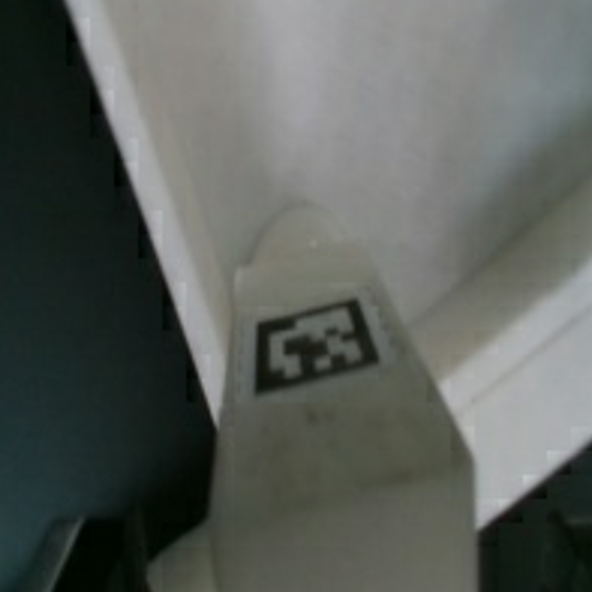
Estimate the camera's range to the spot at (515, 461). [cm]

12.5

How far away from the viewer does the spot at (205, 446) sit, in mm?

151

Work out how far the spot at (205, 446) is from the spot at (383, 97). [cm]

8.1

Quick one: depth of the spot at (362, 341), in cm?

7.9

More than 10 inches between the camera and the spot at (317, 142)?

Nope

